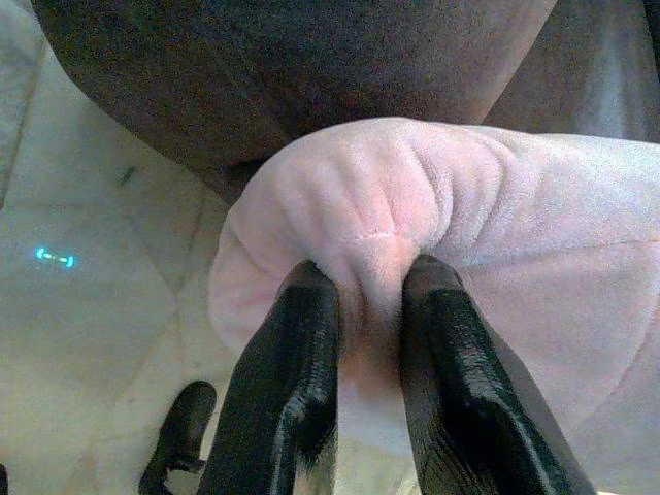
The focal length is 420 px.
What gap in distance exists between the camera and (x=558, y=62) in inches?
15.06

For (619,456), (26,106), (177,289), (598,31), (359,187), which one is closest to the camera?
(359,187)

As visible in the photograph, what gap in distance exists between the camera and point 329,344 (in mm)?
67

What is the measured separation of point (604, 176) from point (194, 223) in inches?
24.57

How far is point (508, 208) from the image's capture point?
98 millimetres

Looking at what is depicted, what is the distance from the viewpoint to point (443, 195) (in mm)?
92

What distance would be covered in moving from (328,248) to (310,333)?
2.1 centimetres

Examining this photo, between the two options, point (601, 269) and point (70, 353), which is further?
point (70, 353)

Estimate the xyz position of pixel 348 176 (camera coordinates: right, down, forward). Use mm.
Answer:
(3, -14, 86)

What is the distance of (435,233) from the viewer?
0.305 ft

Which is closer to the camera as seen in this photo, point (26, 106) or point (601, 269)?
point (601, 269)

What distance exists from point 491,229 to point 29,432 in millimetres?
718

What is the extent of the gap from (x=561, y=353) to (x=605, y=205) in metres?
0.039

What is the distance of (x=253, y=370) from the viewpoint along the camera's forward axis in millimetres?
64

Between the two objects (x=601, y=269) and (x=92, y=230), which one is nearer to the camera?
(x=601, y=269)

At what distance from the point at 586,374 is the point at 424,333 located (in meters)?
0.063

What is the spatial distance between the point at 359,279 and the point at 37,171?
622mm

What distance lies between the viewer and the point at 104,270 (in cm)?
59.8

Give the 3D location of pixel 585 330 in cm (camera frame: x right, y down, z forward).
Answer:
(6.4, 2.2, 10.3)

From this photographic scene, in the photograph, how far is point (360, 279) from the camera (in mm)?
80

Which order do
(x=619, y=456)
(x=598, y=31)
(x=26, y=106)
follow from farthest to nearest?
(x=26, y=106) > (x=598, y=31) > (x=619, y=456)

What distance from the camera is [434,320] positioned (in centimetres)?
6.9

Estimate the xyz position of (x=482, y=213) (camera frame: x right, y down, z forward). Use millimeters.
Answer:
(35, -7, 96)
